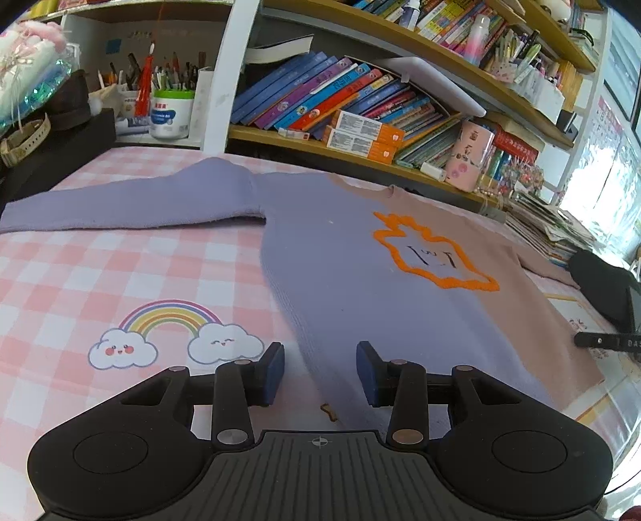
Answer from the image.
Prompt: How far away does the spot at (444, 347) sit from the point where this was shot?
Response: Approx. 0.197 metres.

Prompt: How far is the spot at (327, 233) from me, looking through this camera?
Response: Approx. 0.298 metres.

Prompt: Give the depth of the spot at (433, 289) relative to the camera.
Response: Approx. 0.259 metres.

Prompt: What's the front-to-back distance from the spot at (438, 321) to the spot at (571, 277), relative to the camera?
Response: Approx. 0.302 metres.

